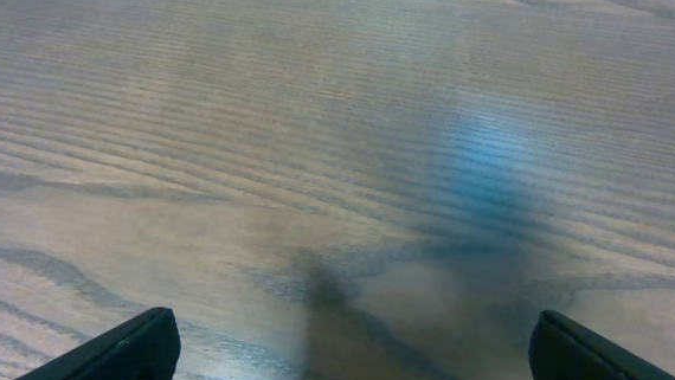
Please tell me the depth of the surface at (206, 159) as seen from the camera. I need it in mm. About 222 mm.
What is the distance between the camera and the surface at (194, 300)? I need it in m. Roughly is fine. Approximately 0.19 m.
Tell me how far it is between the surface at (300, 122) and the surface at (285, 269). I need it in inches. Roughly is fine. About 3 in.
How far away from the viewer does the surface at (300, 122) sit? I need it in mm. Estimated at 230 mm.
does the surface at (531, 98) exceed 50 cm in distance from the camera no
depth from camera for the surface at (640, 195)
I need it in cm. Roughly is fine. The surface at (640, 195) sits about 19 cm away.
